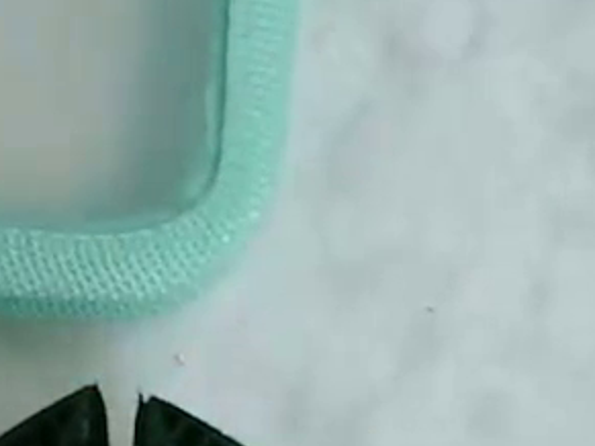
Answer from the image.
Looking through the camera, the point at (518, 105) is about 17cm away.
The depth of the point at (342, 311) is 16cm.
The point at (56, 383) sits 14cm from the camera.
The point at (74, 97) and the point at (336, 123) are 4cm apart.
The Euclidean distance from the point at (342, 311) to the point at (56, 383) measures 5cm.
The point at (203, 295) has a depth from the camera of 15cm.
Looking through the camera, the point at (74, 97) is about 15cm away.
